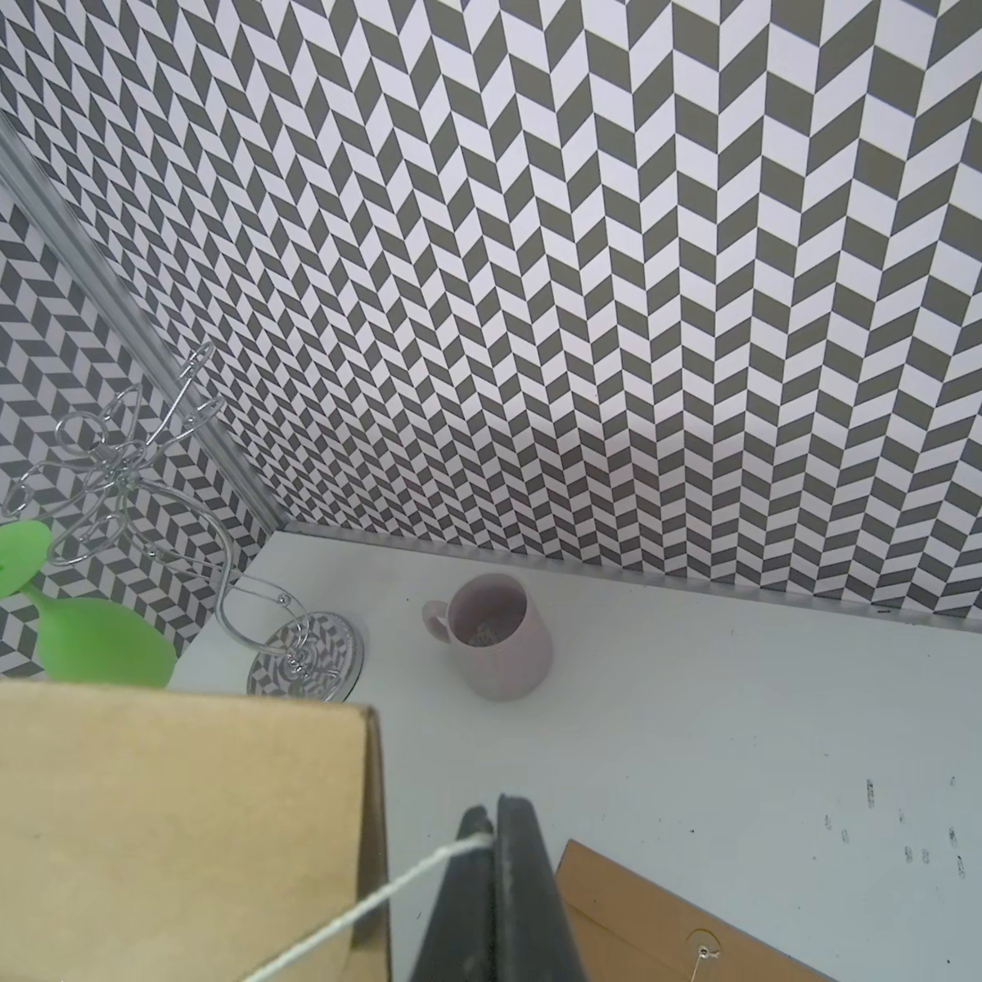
Is the breadth of the pink mug smaller than 5 in? Answer: yep
